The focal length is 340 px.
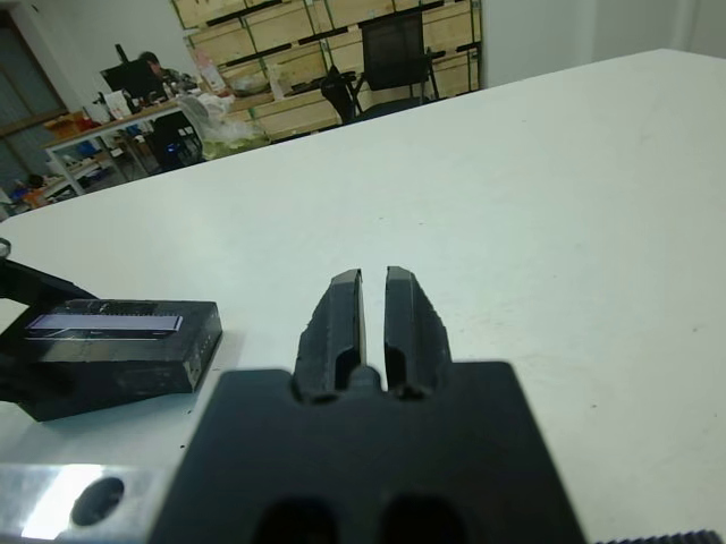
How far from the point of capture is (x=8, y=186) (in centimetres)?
362.3

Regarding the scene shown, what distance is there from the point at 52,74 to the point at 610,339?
5.882 meters

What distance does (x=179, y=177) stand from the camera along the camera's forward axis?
61.3cm

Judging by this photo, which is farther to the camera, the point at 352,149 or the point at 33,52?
the point at 33,52

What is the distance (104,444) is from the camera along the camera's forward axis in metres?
0.180

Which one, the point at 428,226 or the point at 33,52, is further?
the point at 33,52

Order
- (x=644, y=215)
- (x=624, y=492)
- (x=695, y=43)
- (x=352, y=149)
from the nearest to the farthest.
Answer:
(x=624, y=492) < (x=644, y=215) < (x=352, y=149) < (x=695, y=43)

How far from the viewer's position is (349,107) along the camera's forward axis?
7.408 ft

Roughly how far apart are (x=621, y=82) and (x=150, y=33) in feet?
15.266

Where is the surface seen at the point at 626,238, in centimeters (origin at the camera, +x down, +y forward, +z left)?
(-3.4, 21.6, -16.2)

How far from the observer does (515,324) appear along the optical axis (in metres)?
0.182

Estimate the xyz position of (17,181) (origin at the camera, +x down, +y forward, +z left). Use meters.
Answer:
(-1.251, 3.713, 4.105)

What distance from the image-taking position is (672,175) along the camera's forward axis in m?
0.261

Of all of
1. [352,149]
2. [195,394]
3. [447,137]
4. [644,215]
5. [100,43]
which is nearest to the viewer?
[195,394]

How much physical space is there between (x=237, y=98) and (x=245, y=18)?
0.563 metres

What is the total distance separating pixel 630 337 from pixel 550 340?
35mm

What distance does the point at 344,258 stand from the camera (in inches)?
10.77

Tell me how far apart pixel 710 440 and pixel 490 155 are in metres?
0.325

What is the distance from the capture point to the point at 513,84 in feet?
1.933

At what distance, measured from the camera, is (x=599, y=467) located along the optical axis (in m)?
0.122

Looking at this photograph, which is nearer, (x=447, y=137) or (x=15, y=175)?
(x=447, y=137)

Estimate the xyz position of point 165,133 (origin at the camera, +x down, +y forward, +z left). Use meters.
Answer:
(-1.656, 3.512, 2.204)

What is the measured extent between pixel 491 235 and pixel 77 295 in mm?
288
